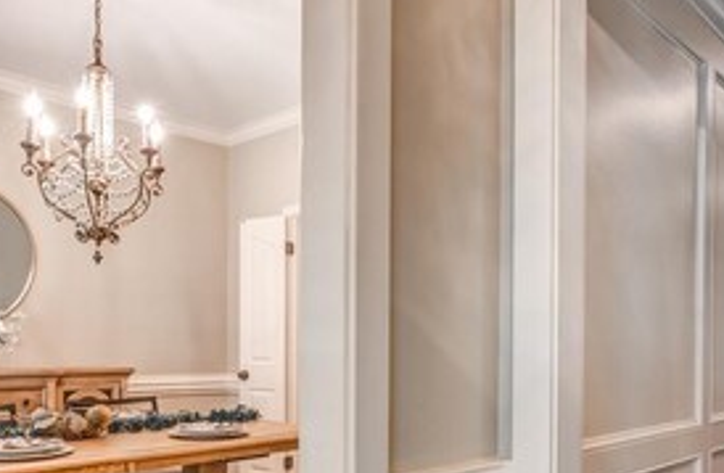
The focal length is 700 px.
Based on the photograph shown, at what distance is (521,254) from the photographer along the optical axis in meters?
1.53

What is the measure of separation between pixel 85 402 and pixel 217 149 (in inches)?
94.0

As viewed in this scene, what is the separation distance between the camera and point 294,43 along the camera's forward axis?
4.11 metres

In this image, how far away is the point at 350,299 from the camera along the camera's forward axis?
3.90 ft

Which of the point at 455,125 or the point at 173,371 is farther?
the point at 173,371

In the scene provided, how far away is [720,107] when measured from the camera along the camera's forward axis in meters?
2.77

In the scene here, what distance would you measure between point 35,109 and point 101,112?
1.00 feet

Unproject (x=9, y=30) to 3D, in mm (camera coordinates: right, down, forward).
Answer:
(-1841, -1031, 3958)

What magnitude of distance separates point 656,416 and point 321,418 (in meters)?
1.40

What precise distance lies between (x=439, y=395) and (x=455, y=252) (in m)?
0.30

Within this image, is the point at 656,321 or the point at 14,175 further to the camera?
the point at 14,175

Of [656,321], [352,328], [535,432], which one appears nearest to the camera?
[352,328]

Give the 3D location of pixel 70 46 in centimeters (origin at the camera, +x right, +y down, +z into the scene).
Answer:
(-160, -100, 413)

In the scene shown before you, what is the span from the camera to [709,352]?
2.43 m

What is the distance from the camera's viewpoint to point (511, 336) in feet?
5.02

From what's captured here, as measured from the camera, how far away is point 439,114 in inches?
57.4

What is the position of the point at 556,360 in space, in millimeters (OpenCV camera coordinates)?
(416, 271, 1452)

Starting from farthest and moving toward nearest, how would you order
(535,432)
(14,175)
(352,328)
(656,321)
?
(14,175) > (656,321) > (535,432) > (352,328)

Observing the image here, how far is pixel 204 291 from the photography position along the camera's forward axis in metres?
5.37

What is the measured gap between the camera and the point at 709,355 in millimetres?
2424

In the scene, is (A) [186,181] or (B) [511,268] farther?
(A) [186,181]

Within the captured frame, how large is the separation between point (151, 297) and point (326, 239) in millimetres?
4105

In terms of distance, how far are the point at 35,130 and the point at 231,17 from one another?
3.90 ft
